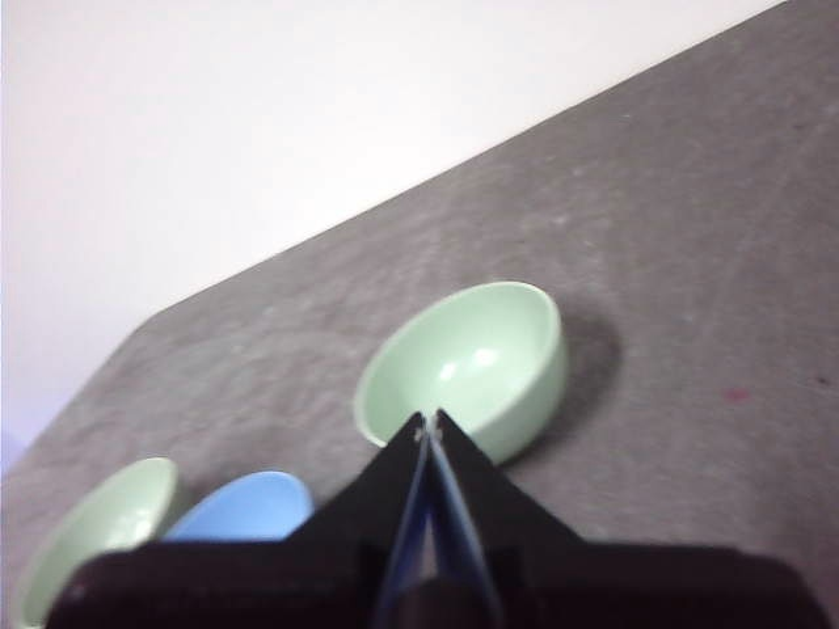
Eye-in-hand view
Query: How far am I from the pale green bowl at (467,368), measured at the fingertips? Reply in plain English.
Result: Straight-line range from the fingertips to the pale green bowl at (467,368): 11.0 inches.
Query: how far to strafe and how far to raise or lower to aim at the blue bowl at (243,507)
Reply in plain English.
Result: To face the blue bowl at (243,507) head-on, the hand should translate 4.6 inches to the left and 7.1 inches down.
